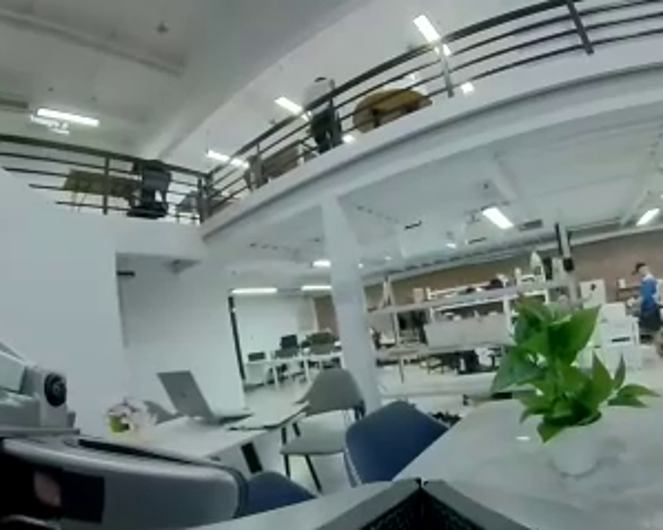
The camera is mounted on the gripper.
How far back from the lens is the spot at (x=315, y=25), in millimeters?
Around 4175 mm.
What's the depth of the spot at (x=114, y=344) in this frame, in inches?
Roughly 90 in.
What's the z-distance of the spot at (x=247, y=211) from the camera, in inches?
162 in, roughly.
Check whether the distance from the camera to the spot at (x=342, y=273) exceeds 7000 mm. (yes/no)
No.
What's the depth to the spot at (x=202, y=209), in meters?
The spot at (x=202, y=209) sits about 4.85 m away.
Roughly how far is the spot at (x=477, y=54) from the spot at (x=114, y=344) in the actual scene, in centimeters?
Around 392 cm.
